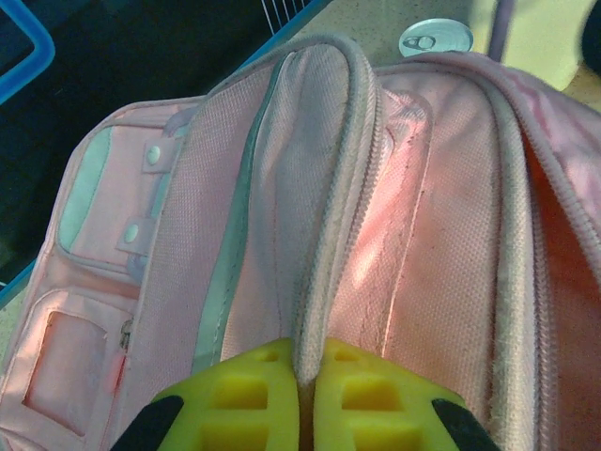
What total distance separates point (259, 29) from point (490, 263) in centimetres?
55.3

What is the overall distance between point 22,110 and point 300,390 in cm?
44.0

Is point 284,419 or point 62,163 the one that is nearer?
point 284,419

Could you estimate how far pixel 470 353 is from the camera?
8.4 cm

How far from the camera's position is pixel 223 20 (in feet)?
1.603

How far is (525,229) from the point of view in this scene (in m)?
0.087

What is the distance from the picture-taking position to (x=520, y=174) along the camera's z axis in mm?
92

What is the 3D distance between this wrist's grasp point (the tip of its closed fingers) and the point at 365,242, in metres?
0.034

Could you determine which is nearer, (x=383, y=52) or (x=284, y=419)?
(x=284, y=419)

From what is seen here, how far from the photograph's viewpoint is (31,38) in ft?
1.137

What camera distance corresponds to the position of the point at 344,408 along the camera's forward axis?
0.222ft

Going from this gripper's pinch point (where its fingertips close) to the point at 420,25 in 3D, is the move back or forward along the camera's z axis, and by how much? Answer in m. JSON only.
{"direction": "forward", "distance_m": 0.306}

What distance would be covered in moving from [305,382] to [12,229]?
48.0cm

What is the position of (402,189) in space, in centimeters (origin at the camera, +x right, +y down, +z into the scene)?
(3.0, -1.0, 10.6)

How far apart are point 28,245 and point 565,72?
635mm

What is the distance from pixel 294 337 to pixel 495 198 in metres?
0.062

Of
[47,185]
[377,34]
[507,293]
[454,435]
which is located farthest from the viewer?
[377,34]

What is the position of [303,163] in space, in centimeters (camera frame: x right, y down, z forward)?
(0.1, -1.7, 9.9)

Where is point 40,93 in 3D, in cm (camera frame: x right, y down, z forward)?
(-26.8, -13.6, 37.4)

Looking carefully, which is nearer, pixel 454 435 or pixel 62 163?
pixel 454 435

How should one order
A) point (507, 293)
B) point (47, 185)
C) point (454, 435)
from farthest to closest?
point (47, 185) → point (507, 293) → point (454, 435)

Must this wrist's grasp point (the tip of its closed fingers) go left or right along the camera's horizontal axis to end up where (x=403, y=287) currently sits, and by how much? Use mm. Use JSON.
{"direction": "right", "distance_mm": 26}

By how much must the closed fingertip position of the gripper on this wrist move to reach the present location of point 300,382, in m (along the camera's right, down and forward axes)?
(-0.001, -0.004, -0.024)

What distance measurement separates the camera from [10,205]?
15.87 inches

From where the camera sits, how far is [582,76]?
391 mm

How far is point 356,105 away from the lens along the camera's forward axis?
9.2 centimetres

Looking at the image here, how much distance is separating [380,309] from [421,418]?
0.135 feet
